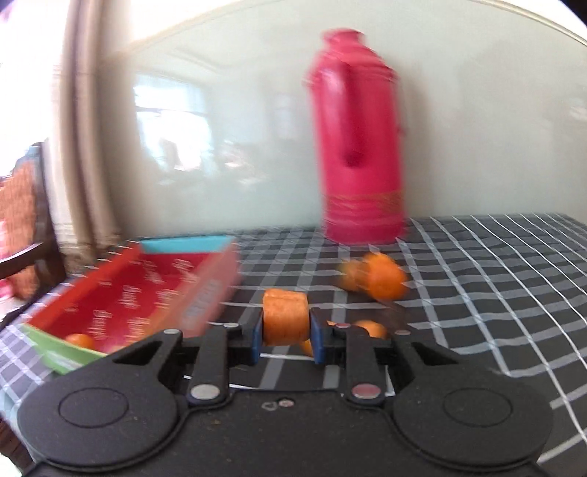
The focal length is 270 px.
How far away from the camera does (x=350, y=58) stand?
324mm

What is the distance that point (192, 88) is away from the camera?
0.533 m

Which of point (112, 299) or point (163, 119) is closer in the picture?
point (112, 299)

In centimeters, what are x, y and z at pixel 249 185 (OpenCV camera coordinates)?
(-8.1, -13.9, 58.7)

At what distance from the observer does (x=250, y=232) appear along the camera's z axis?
55.5cm

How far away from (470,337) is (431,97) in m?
0.479

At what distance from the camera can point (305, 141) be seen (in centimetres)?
53.1

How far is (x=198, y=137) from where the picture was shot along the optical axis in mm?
572

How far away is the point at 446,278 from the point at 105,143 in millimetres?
865

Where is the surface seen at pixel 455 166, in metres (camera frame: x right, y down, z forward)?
(0.355, -0.172, 0.473)

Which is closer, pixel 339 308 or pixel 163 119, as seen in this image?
pixel 339 308

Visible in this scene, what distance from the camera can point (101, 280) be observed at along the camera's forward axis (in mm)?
298

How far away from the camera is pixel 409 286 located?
0.287m

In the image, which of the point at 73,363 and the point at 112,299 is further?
the point at 112,299

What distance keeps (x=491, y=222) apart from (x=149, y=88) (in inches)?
33.69

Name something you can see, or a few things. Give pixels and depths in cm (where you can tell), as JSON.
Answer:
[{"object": "tall pink thermos flask", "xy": [358, 147], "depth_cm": 36.6}, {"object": "orange fruit chunk", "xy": [285, 316]}, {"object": "small round orange fruit", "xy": [79, 340], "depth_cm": 18.9}, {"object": "red cardboard tray", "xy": [200, 290], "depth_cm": 25.3}]

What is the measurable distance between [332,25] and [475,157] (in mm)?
413

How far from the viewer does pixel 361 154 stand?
372 mm
